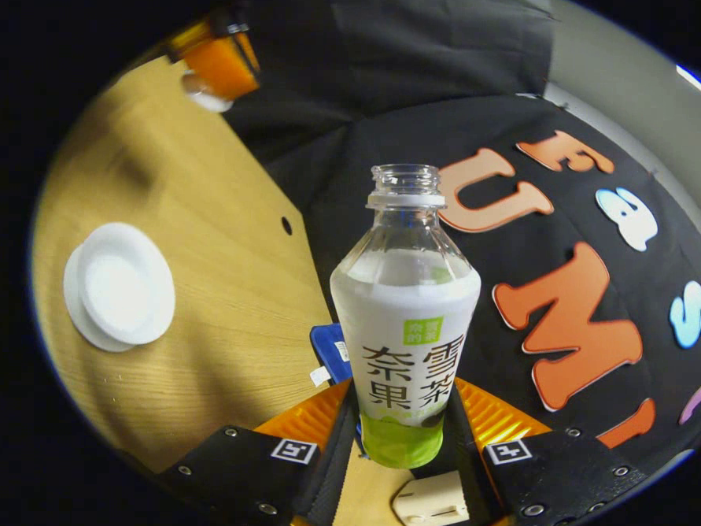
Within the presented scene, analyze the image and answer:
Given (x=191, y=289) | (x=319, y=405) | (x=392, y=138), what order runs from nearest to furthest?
(x=319, y=405) → (x=191, y=289) → (x=392, y=138)

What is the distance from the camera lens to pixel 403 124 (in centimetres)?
71.8

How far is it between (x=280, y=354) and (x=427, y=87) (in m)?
1.038

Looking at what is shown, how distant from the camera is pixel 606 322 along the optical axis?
0.318 meters

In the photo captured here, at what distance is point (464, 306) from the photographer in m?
0.076

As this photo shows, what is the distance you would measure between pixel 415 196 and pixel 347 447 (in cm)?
11.7

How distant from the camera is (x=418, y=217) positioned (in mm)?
82

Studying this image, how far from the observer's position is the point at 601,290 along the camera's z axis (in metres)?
0.353

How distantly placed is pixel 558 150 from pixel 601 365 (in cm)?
78.6

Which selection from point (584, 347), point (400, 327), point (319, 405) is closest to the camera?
point (400, 327)

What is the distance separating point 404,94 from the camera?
72.0cm

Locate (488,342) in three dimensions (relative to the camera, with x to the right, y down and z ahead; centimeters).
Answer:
(27.4, 18.5, 43.3)

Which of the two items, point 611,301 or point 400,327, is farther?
point 611,301

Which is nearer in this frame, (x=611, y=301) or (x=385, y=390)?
(x=385, y=390)

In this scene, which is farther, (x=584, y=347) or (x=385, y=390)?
(x=584, y=347)

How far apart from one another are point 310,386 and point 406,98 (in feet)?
3.314

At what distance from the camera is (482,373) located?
16.25 inches

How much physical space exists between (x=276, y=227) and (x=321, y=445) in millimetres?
586

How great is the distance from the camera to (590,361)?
303mm

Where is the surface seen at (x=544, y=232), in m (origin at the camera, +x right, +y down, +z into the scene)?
(0.452, -0.089, 0.470)

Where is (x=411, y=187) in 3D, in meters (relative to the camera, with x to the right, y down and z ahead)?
(0.020, -0.029, 0.080)

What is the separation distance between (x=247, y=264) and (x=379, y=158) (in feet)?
1.776

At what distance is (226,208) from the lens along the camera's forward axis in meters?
0.411
